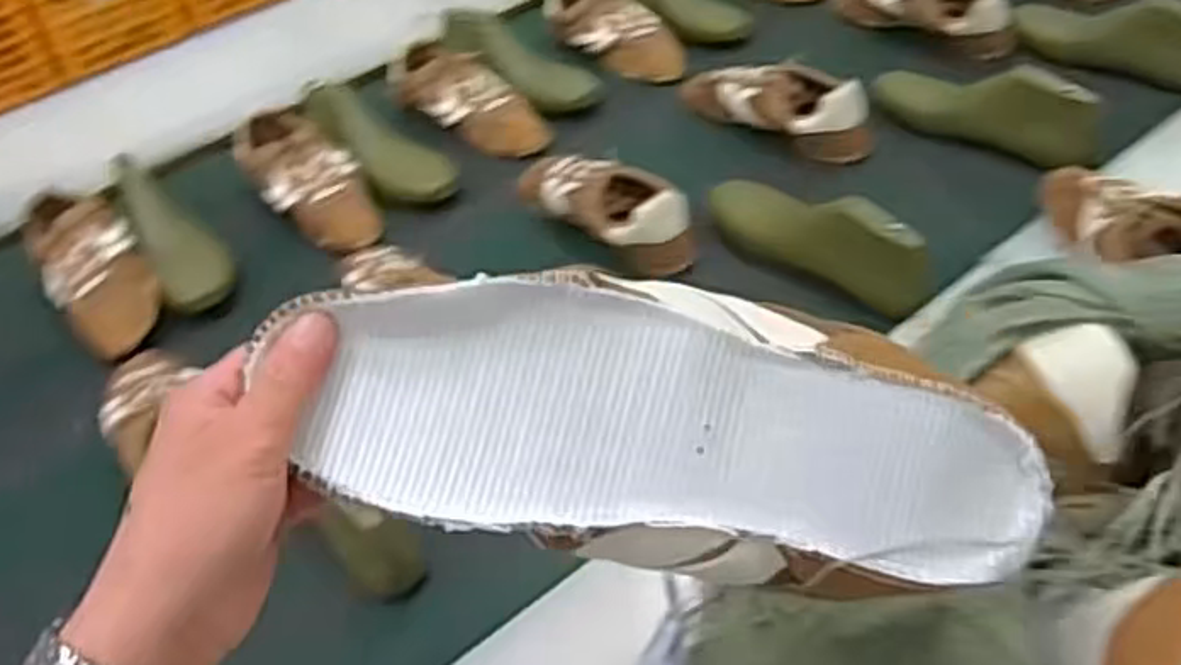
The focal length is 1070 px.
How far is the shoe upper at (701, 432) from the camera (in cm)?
39.1
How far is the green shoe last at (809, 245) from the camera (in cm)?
104.7
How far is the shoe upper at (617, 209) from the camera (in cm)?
114.0
